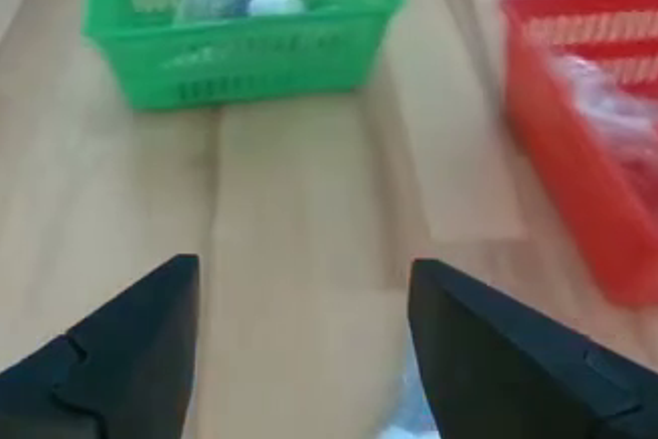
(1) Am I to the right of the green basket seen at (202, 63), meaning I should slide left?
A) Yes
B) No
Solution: A
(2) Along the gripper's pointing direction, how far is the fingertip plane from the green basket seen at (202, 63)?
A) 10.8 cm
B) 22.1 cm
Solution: B
